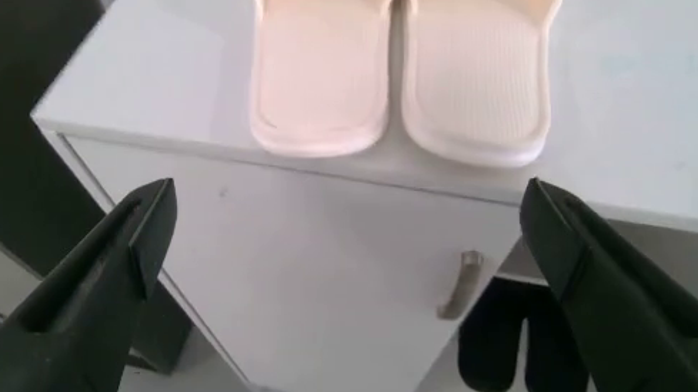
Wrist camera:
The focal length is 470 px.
Has point (493, 327) got more than 48 centimeters of space between it and the camera? (Y/N) -> Y
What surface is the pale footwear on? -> The top of a white cabinet
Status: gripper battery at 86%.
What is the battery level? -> The gripper battery is at 86%.
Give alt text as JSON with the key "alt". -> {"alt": "A pair of pale slippers on top of a white cabinet, with dark gripper fingers at the sides"}
The door handle near (463, 285) is how far from the camera in cm? -> approx. 42.4 centimeters
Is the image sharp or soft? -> Soft and slightly blurry
